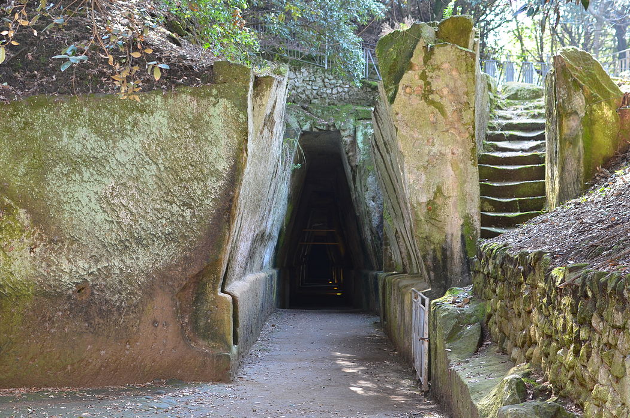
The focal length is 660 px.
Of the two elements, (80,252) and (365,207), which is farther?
(365,207)

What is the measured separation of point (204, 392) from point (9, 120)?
3286mm

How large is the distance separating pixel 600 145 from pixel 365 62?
10230mm

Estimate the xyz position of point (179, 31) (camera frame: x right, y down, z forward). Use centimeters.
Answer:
(-189, -248, 925)

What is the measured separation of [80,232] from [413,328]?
3.90m

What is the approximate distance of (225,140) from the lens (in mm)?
6734

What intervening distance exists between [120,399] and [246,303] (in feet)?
10.2

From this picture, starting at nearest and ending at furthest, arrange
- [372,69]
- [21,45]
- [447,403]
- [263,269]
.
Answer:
[447,403] < [21,45] < [263,269] < [372,69]

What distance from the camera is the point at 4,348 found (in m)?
6.41

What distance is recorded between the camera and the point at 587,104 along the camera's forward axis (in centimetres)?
718

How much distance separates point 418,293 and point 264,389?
200 cm

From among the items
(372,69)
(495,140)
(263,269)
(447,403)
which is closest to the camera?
(447,403)

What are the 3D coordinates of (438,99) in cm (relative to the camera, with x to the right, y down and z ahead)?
(148, -131, 791)

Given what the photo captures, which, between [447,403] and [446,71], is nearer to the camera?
[447,403]

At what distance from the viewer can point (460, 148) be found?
788cm

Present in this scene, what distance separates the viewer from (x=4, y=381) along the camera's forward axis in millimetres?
6397

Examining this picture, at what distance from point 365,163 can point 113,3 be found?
24.5 feet

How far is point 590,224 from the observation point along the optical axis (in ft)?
16.3

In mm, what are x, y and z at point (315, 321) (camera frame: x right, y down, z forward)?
(6, 2387, 13949)

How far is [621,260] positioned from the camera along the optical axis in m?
3.49

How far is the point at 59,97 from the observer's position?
21.6 ft

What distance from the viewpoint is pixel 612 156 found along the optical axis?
715cm

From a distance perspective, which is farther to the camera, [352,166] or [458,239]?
[352,166]
